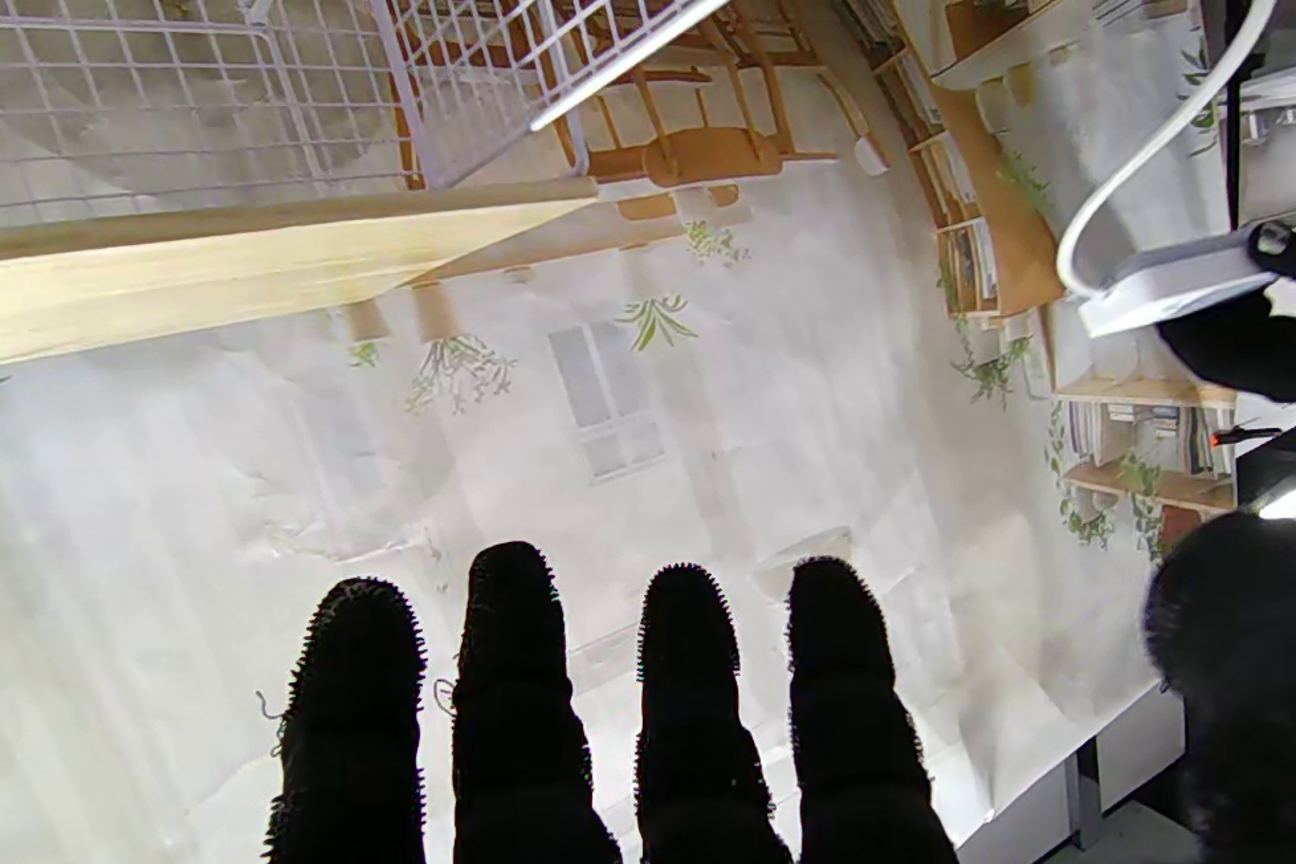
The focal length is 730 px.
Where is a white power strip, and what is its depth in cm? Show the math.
Position in the image: (1174, 280)
Endpoints: (1165, 248), (1184, 314)
Size in pixels = √((1184 − 1165)² + (314 − 248)²) = 69 px
Physical size ≈ 4.0 cm
Depth = focal length × physical size / size in pixels = 730 × 4.0 / 69 = 42.3 cm
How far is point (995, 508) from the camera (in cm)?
99.8
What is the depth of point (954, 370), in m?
0.96
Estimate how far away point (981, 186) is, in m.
1.02
